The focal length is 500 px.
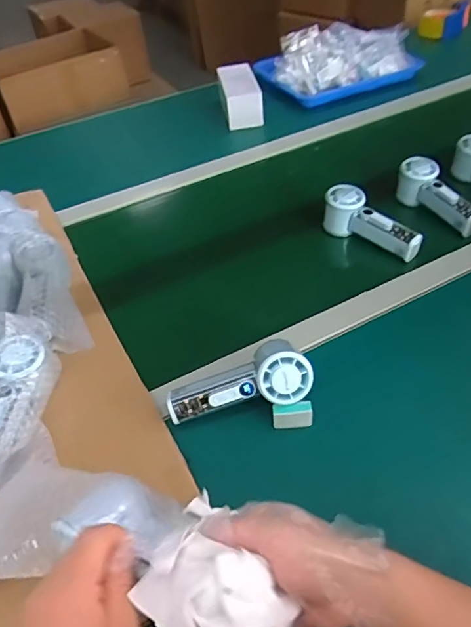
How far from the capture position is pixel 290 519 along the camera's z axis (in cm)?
33.0

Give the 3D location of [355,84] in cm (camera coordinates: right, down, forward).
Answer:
(25.8, -49.2, 107.5)

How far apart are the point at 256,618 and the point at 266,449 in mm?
706

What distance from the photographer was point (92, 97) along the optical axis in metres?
1.903

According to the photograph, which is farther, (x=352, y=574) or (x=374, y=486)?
(x=374, y=486)

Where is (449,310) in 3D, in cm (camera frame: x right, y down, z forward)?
(34.4, -0.5, 80.4)

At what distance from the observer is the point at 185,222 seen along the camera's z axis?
2.692 feet

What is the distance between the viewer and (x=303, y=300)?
2.592ft

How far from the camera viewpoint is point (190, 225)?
2.690ft

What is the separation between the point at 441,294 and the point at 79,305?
1.850ft

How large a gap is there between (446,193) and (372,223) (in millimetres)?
125

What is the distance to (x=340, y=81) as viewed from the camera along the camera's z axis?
1067 mm

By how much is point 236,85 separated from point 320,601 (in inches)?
36.69

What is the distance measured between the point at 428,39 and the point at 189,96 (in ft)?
2.050

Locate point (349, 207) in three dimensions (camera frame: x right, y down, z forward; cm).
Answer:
(16.4, -15.1, 71.5)

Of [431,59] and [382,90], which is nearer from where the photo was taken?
[382,90]

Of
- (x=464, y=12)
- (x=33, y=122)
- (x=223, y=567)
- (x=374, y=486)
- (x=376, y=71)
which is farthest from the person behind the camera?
(x=33, y=122)

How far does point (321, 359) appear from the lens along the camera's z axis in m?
0.953

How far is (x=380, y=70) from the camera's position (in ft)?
3.529

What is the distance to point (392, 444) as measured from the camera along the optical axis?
0.905 metres

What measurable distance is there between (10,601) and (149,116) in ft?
3.620

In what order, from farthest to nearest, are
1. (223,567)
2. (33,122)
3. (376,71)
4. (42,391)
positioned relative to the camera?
(33,122), (376,71), (42,391), (223,567)

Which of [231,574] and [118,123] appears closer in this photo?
[231,574]
